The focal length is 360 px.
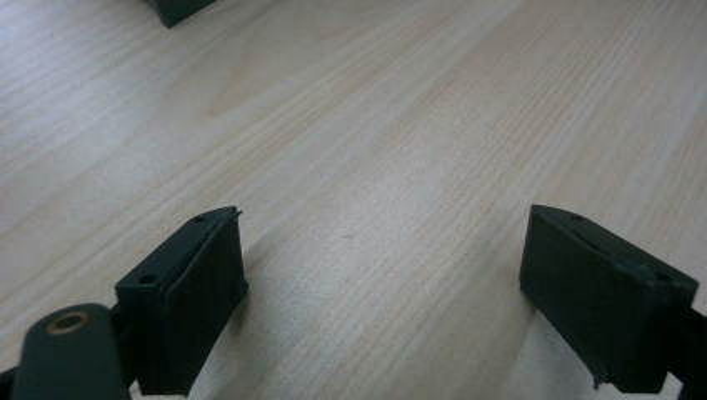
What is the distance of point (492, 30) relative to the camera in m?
0.160

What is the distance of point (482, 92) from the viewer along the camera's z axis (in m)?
0.141

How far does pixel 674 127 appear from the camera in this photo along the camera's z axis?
0.438 feet

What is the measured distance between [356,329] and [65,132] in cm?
12.5

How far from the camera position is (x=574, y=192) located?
4.71 inches

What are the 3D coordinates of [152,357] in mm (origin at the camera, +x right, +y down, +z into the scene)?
(-34, 27, 61)

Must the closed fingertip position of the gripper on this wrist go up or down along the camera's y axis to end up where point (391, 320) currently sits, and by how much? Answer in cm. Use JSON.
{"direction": "down", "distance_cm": 2.6}

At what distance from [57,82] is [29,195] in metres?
0.053

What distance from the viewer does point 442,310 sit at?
10.1 cm

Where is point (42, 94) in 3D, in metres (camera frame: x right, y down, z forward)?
(-0.120, -0.041, 0.139)

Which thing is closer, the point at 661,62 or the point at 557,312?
the point at 557,312

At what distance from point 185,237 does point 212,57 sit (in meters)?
0.105

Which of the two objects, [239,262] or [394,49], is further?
[394,49]

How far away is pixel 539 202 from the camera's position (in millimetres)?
118

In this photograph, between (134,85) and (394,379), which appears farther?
(134,85)

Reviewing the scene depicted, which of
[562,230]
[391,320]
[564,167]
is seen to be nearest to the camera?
[562,230]

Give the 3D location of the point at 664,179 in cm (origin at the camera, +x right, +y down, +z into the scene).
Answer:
(10.6, -0.7, 12.2)

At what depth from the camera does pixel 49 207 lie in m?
0.115

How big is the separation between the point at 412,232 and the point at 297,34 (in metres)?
0.103

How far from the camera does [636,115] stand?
0.136m

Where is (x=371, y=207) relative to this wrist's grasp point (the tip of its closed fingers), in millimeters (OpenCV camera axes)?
(-4, -5, 3)

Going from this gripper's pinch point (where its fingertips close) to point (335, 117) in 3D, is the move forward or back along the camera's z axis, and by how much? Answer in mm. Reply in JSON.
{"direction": "forward", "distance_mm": 21}

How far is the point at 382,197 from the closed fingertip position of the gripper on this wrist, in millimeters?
10

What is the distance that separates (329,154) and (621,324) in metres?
0.092

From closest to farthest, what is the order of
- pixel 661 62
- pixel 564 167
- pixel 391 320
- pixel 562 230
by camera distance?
1. pixel 562 230
2. pixel 391 320
3. pixel 564 167
4. pixel 661 62

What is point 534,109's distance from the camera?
138 mm

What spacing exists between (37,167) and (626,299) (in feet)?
0.553
